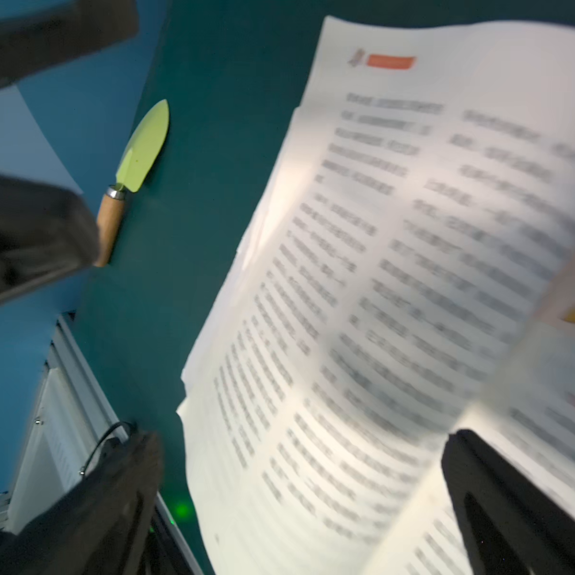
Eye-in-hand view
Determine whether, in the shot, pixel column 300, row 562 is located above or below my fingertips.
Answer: below
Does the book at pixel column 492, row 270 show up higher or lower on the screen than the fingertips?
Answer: higher
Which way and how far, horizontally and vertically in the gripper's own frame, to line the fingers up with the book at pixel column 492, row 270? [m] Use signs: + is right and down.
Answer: [0.080, -0.030]
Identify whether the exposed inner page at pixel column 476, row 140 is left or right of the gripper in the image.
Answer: right
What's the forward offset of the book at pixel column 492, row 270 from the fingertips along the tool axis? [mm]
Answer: 58
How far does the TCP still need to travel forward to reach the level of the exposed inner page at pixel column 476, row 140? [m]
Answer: 0.083
